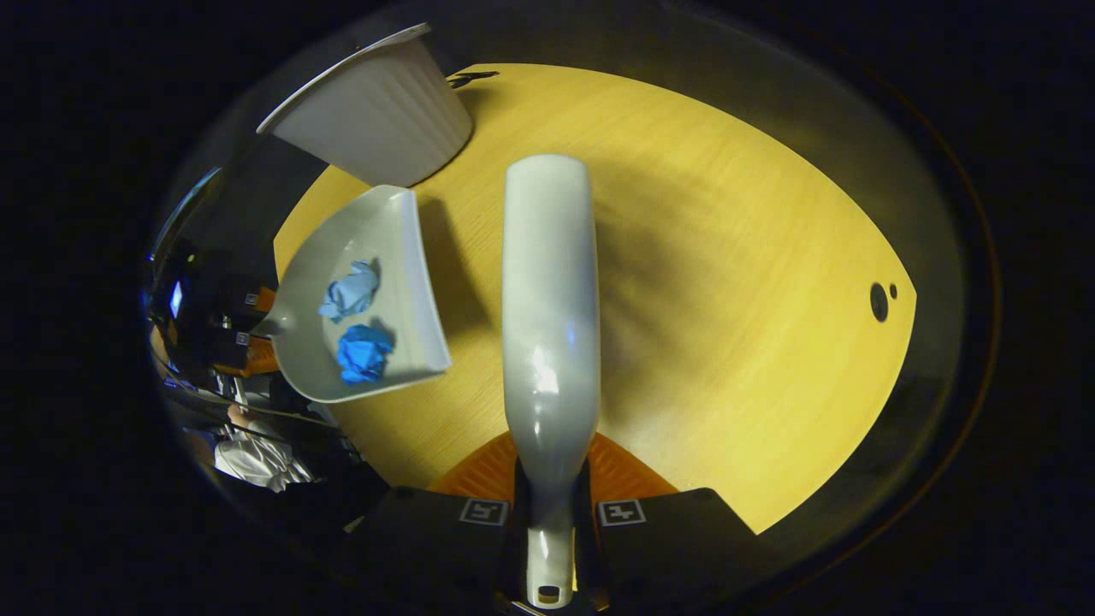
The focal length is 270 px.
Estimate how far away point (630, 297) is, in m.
0.166
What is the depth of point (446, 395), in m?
0.190
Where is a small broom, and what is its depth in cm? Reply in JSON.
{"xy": [547, 299], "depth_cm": 9.5}
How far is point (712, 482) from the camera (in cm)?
14.3
